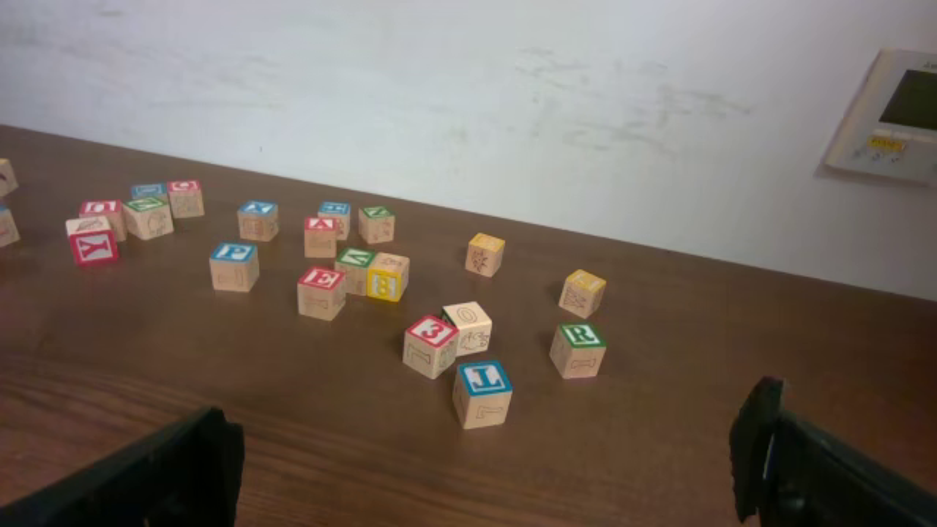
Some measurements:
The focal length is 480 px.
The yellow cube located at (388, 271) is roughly 35 mm across.
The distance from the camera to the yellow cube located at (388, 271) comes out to 419 mm.
